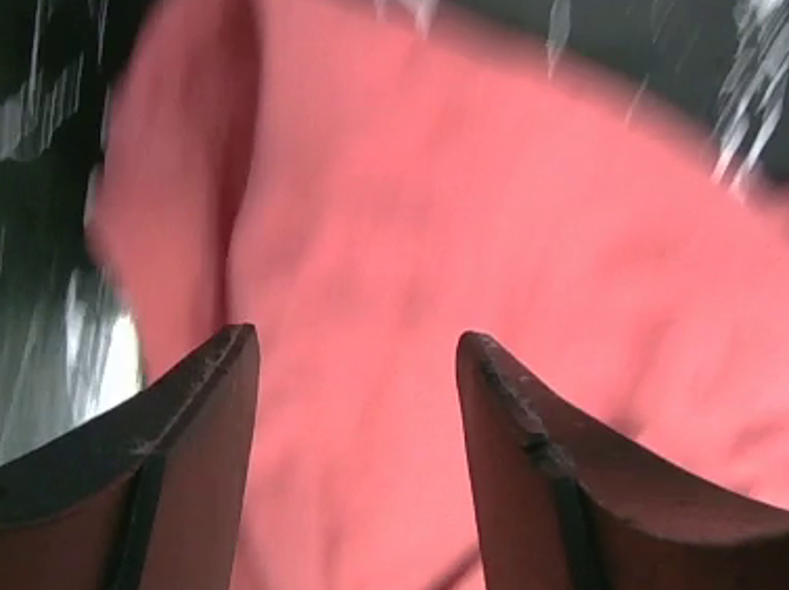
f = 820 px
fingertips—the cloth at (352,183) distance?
Something like 2.7 inches.
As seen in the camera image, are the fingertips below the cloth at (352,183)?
Yes.
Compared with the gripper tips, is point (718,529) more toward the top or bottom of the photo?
Point (718,529) is nearer the bottom of the photo than the gripper tips.
